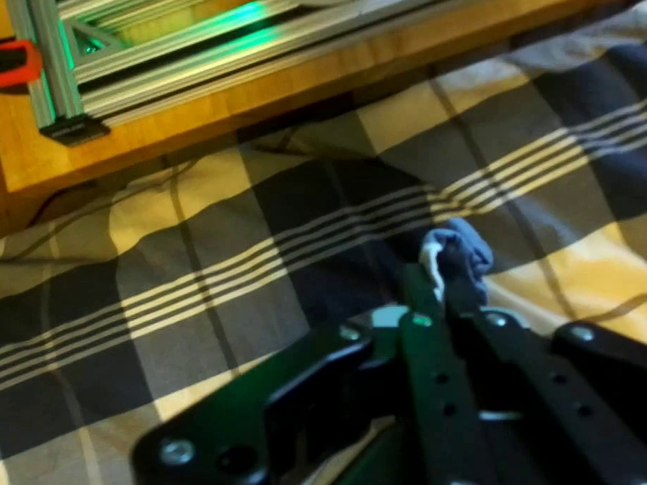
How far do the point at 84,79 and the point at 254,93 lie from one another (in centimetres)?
12.5

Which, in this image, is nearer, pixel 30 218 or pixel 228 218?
pixel 228 218

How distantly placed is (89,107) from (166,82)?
6.0cm

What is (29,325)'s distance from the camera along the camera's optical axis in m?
0.511

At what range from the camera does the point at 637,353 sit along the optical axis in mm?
111

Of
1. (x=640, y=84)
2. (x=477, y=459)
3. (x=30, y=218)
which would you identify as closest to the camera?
(x=477, y=459)

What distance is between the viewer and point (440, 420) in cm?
8.5

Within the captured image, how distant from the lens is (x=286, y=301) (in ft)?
1.576

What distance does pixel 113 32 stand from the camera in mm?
418

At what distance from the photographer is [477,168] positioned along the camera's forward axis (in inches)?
18.56

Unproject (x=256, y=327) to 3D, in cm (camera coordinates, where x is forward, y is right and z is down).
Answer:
(48.3, -6.2, 7.9)

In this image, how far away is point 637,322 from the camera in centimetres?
45.9

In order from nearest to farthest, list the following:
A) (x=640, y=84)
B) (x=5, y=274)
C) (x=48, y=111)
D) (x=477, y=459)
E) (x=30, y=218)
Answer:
(x=477, y=459) → (x=48, y=111) → (x=640, y=84) → (x=5, y=274) → (x=30, y=218)

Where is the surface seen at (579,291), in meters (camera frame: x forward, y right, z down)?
(0.460, 0.228, 0.044)

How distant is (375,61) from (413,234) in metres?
0.158

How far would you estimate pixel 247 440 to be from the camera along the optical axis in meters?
0.089

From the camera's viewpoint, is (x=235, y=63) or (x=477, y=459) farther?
(x=235, y=63)

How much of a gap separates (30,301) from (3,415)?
0.109 m

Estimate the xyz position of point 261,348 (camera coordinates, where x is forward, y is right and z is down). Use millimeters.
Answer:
(480, -57, 98)

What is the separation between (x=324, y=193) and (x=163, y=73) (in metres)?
0.178

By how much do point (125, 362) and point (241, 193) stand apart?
0.637 feet

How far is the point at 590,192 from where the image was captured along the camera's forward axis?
456mm

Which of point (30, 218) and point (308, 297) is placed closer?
point (308, 297)
